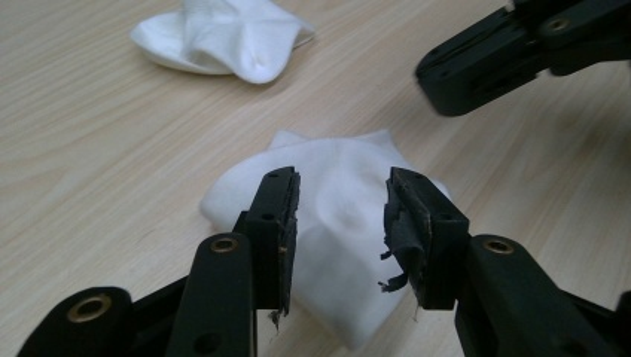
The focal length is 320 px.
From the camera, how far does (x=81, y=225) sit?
0.143 metres

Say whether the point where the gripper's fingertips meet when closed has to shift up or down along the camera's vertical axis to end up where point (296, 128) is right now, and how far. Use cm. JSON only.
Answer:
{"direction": "up", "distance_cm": 3.4}

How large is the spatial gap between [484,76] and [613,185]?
117 millimetres

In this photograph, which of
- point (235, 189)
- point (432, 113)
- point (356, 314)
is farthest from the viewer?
point (432, 113)

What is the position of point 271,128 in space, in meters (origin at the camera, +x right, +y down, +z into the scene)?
(-0.024, -0.027, 0.180)

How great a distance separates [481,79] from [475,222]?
0.226ft

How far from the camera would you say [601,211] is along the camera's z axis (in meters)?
0.162

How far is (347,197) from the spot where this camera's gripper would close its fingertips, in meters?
0.010

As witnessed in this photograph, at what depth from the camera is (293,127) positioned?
18.1cm

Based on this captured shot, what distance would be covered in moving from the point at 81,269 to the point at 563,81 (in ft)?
0.979

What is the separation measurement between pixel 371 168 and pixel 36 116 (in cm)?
18.4

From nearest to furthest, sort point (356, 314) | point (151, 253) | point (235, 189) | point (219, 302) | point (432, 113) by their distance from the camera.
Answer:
point (219, 302) < point (356, 314) < point (235, 189) < point (151, 253) < point (432, 113)

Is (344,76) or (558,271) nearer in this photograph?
(558,271)

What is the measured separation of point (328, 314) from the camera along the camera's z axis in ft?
0.315

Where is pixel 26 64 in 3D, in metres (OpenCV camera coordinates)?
(-0.177, -0.070, 0.197)

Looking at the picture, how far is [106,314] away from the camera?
2.12 inches

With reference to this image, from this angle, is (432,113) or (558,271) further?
(432,113)

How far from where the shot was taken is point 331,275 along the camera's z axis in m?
0.099

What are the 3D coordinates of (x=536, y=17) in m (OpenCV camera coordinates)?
(0.080, -0.058, 0.115)

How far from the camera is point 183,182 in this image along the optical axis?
15.8 centimetres

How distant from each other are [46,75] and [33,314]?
145 mm

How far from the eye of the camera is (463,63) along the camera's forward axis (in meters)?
0.121

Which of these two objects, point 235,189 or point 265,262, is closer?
point 265,262

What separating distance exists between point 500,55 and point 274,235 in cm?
10.4

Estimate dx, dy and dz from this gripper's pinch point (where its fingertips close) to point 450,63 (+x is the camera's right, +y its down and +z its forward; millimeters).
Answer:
(43, -52, 14)

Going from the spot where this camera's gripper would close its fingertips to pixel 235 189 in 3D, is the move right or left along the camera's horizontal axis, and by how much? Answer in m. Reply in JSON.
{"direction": "left", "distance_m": 0.039}

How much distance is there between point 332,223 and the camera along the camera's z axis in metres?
0.109
